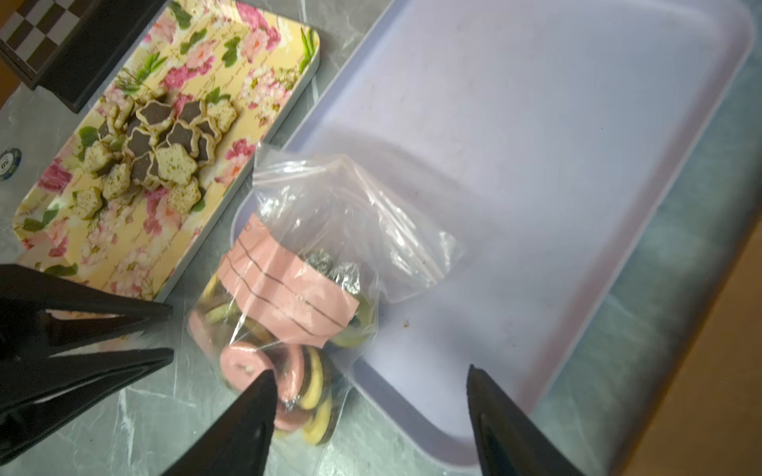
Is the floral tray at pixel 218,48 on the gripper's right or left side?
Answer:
left
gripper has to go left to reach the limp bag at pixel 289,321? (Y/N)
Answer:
Y
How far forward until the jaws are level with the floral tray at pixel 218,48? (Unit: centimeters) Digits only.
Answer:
26.3
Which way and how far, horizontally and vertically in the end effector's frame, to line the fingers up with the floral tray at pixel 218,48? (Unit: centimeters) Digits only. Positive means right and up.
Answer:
(-16.3, 12.3)
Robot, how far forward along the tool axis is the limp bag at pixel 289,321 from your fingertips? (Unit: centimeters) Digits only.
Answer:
4.1
